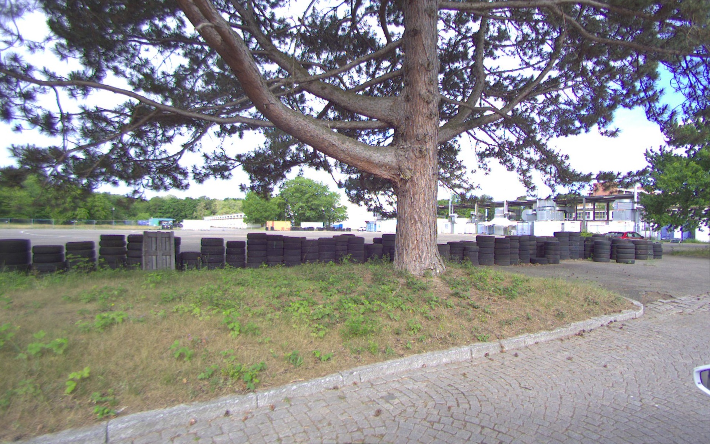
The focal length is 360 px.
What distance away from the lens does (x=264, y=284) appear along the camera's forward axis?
710 cm

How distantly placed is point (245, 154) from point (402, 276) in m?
6.60

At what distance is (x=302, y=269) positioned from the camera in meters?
9.25

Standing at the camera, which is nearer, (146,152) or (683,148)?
(146,152)

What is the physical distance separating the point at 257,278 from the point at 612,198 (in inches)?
2608

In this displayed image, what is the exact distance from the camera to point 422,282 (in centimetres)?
670

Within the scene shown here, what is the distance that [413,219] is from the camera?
759 centimetres

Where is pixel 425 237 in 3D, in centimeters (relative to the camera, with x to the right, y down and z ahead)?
(141, 25, 764)

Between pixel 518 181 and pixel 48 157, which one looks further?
pixel 518 181

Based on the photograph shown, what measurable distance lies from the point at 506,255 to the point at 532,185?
5015 millimetres

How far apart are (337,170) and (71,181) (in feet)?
22.1

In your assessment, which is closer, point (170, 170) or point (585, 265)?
point (170, 170)

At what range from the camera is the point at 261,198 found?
41.6 ft

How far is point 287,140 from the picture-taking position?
9.53 meters

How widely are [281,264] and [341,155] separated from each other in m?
4.18

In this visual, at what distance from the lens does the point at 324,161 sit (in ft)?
37.0

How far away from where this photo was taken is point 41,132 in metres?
7.78

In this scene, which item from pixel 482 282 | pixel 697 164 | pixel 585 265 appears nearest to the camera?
pixel 482 282

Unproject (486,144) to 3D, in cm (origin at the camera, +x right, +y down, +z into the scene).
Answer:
(513, -306, 1448)

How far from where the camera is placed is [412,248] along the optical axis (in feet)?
25.2

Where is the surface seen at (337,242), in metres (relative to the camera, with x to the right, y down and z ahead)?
(-0.76, 0.65, 13.48)

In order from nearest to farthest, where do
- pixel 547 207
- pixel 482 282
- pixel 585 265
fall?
pixel 482 282 < pixel 585 265 < pixel 547 207

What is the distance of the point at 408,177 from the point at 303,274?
327 cm
